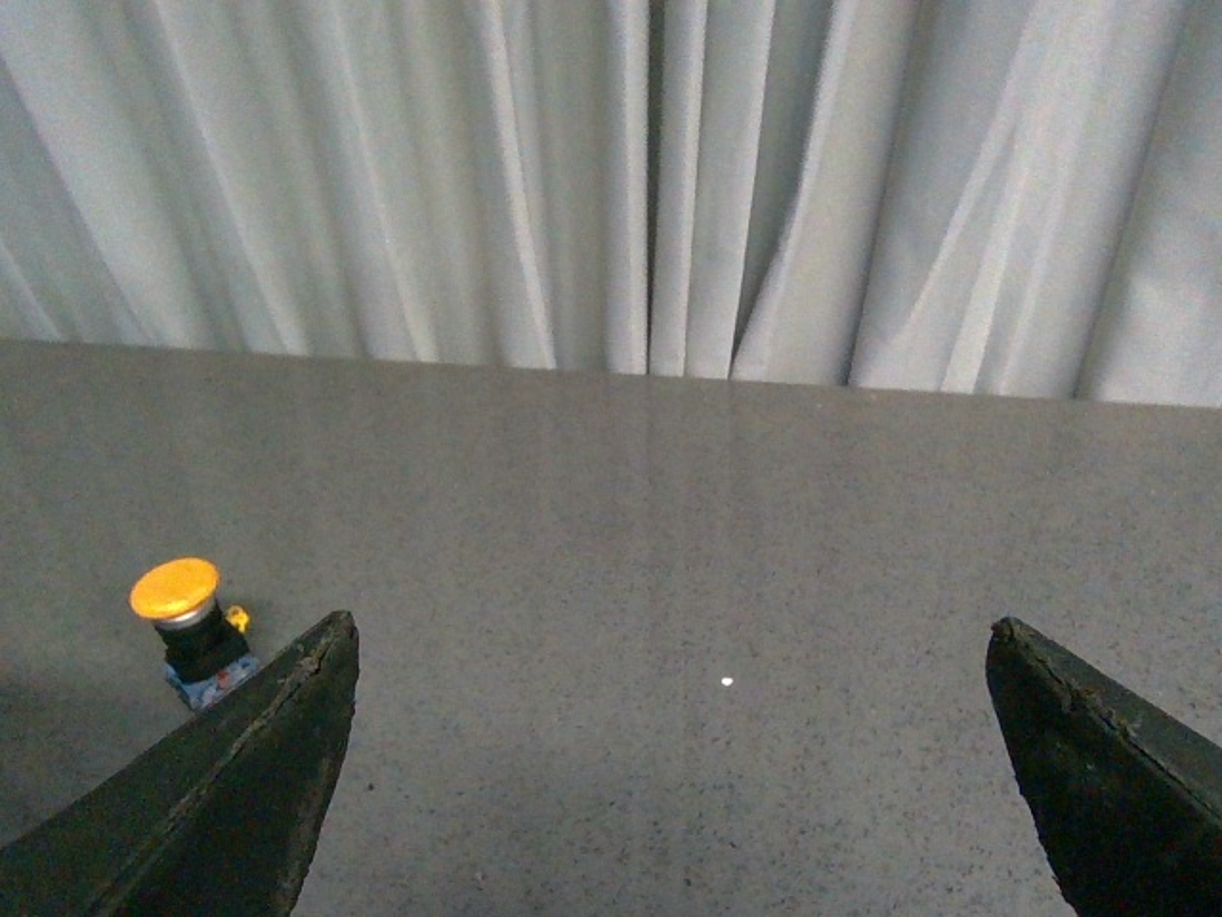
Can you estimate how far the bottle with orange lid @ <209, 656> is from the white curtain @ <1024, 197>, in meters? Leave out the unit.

0.586

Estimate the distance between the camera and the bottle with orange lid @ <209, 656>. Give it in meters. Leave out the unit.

0.362

